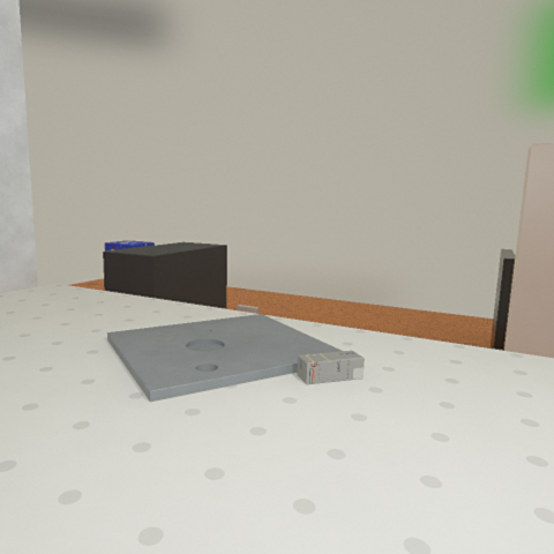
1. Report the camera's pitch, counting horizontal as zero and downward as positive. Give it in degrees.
About 10°
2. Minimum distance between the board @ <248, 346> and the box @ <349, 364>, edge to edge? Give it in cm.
About 0.7 cm
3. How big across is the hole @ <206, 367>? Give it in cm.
About 1.9 cm
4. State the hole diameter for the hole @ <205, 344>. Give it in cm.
About 3.8 cm
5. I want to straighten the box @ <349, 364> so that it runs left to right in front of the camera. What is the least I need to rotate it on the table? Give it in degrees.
About 20°
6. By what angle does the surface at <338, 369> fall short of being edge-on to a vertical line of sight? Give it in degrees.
About 0°
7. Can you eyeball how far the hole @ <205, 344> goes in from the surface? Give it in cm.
About 0.5 cm
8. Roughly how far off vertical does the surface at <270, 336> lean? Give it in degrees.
About 90°
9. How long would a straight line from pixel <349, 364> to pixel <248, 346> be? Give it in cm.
About 10.3 cm
